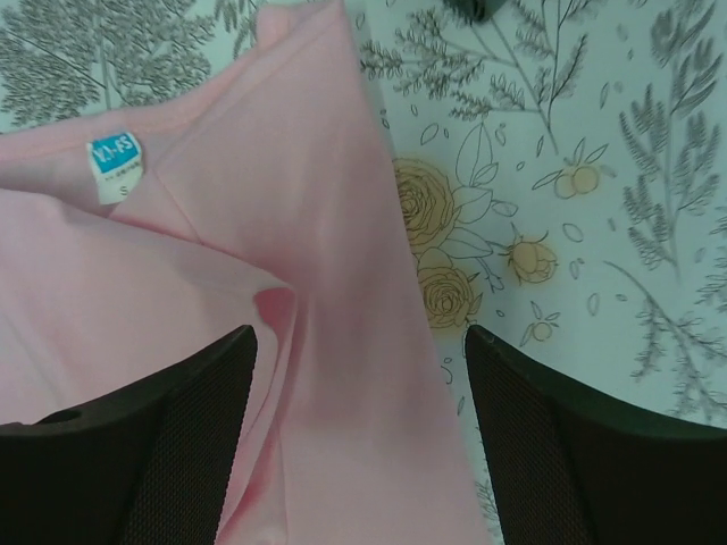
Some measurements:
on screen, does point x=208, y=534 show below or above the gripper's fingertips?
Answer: below
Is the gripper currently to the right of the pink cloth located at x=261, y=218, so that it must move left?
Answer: yep
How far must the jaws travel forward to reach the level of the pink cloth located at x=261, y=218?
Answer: about 5.5 cm
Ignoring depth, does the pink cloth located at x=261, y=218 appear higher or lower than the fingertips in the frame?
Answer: higher
